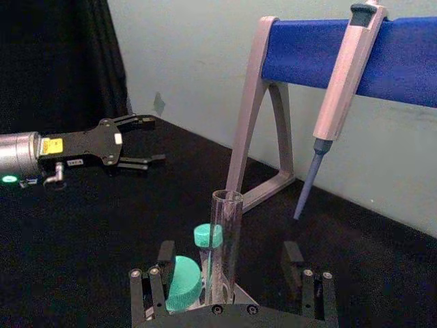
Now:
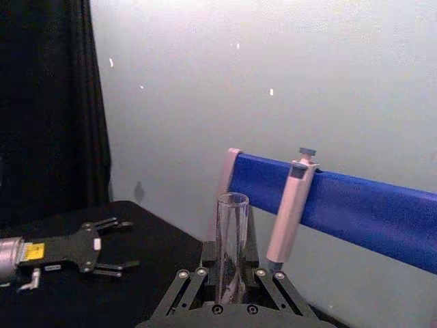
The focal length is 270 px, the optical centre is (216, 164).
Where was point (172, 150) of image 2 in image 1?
[190, 48]
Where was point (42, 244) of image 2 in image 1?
[60, 139]
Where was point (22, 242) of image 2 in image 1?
[39, 137]
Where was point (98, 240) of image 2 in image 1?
[119, 135]
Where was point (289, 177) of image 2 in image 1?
[349, 27]
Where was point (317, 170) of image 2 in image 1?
[385, 18]
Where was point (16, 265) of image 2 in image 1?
[36, 158]
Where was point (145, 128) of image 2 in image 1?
[157, 27]
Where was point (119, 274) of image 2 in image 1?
[146, 167]
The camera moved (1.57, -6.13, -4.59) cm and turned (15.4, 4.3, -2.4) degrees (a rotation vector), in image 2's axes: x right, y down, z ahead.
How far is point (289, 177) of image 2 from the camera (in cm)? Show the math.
Match in image 1: (349, 27)
Lens distortion: small
Corrected for the turn = (349, 27) rotated by (-15.4, -4.3, 2.4) degrees = (318, 116)
Parallax in y = 116 - 177 = -61 px
Pixels from centre = 116 - 164 = -48 px
Depth = (focal length * move down - pixels from centre * move ahead) / parallax = (270 * (-6.13) - (-48) * (-4.59)) / (-61) = (-1655.1 - 220.32) / (-61) = -1875.42 / (-61) = 30.7 cm
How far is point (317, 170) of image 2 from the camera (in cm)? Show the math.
Match in image 1: (385, 18)
Lens distortion: small
Corrected for the turn = (385, 18) rotated by (-15.4, -4.3, 2.4) degrees = (348, 111)
Parallax in y = 111 - 170 = -59 px
Pixels from centre = 111 - 164 = -53 px
Depth = (focal length * move down - pixels from centre * move ahead) / parallax = (270 * (-6.13) - (-53) * (-4.59)) / (-59) = (-1655.1 - 243.27) / (-59) = -1898.37 / (-59) = 32.2 cm
